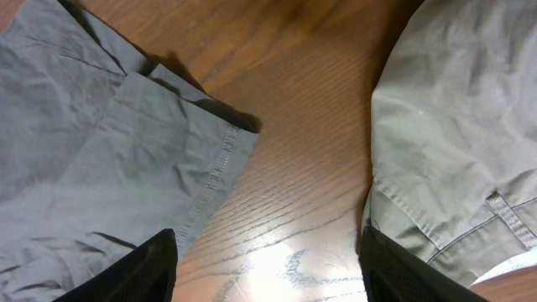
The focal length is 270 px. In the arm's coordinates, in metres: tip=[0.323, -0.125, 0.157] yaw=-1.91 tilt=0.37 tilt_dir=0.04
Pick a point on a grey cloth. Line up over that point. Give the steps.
Grey cloth: at (123, 160)
Spot straight below the gripper: (292, 171)
Offset right in the picture ≈ -0.179 m
Offset up in the picture ≈ 0.007 m
Picture right, in the arm's axes = (cos(yaw), sin(yaw)) = (cos(-1.91), sin(-1.91)) = (-0.333, -0.943)
Picture up, in the arm's axes = (-sin(yaw), cos(yaw)) = (0.943, -0.333)
Move = offset right × picture right + offset up × picture up = -0.179 × (-0.333, -0.943) + 0.007 × (0.943, -0.333) = (0.066, 0.166) m
Target = tip + move = (0.323, -0.125) + (0.066, 0.166) = (0.389, 0.041) m
Length of the move = √(0.066² + 0.166²) = 0.179 m
Already lined up (within 0.02 m)? 0.179 ≥ 0.02, so no
